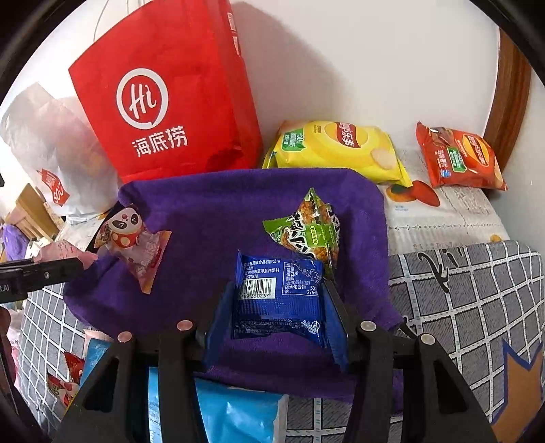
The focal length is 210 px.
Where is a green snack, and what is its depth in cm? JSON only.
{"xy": [307, 228], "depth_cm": 15.7}
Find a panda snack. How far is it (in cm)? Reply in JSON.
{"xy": [131, 235], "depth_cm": 17.5}
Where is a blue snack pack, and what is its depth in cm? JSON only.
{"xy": [279, 296], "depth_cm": 10.6}
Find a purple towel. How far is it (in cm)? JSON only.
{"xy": [211, 211], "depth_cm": 24.1}
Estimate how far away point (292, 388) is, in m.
0.094
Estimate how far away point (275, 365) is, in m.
0.129
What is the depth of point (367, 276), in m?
0.135
